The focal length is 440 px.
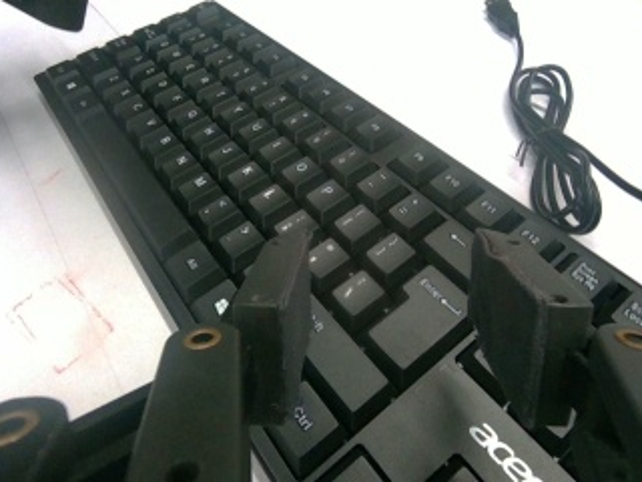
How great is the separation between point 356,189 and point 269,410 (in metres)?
0.111

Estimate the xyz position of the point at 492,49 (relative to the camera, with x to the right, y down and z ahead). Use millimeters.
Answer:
(109, -121, 267)

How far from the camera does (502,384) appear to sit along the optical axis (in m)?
0.084

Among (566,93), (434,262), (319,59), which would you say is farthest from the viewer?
(319,59)

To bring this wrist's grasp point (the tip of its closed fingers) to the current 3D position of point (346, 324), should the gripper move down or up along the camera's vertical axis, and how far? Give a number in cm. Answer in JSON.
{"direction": "down", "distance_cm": 1.9}

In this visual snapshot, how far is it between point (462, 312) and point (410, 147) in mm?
83

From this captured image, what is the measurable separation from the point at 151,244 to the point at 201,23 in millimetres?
183

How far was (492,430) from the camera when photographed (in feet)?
0.386

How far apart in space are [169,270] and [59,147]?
0.450 feet

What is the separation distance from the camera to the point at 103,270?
0.634 ft

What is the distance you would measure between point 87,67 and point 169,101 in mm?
75

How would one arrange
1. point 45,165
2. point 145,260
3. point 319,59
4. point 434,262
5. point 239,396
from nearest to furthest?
point 239,396 → point 434,262 → point 145,260 → point 45,165 → point 319,59

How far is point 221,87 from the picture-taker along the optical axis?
23.7 cm

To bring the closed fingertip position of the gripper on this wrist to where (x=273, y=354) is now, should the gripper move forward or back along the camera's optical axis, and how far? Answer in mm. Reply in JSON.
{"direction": "back", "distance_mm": 35}

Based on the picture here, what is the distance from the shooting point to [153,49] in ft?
0.889

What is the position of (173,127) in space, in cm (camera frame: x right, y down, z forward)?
(-7.4, -5.7, 22.5)

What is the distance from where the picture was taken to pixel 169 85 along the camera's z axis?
0.243m

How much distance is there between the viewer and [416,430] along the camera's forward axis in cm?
12.1

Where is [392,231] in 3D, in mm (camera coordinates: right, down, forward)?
(27, -3, 164)

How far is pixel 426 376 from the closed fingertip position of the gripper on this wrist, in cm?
4.0

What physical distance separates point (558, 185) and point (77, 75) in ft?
0.884

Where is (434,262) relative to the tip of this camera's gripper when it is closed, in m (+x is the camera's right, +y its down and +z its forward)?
(0.023, -0.001, 0.040)

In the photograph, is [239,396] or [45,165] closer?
[239,396]

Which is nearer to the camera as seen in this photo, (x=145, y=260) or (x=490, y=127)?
(x=145, y=260)

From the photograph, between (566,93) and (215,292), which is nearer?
(215,292)

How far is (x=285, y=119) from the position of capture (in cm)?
20.8

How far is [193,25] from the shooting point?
0.290m
